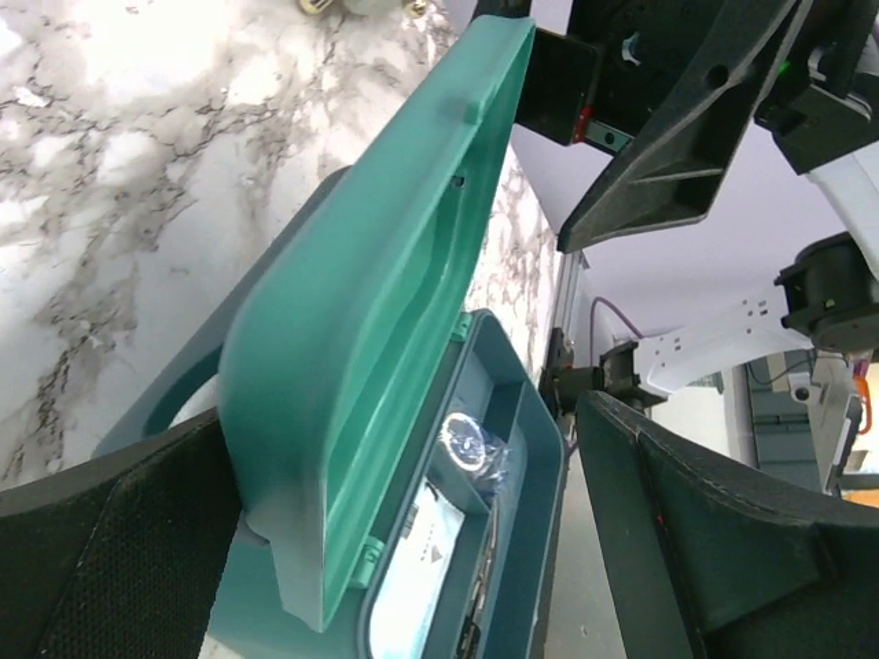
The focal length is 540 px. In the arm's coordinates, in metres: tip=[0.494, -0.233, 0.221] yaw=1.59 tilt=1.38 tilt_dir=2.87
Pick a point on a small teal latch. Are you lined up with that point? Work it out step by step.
Small teal latch: at (371, 552)
Going straight down, the gripper lands at: (80, 456)
Offset right in the image ≈ 0.064 m
Offset up in the image ≈ -0.041 m
Image right, in the arm's axes = (cos(yaw), sin(yaw)) = (cos(1.59), sin(1.59)) = (-0.019, 1.000)
Image up, in the arm's axes = (-sin(yaw), cos(yaw)) = (-1.000, -0.019)
Move = offset right · image right + offset up · image up = 0.064 · (-0.019, 1.000) + (-0.041) · (-1.000, -0.019) = (0.040, 0.065) m
Target = tip + move = (0.494, -0.233) + (0.040, 0.065) = (0.534, -0.168) m
Length of the move = √(0.040² + 0.065²) = 0.076 m
Lined up (within 0.02 m)? 0.076 ≥ 0.02, so no
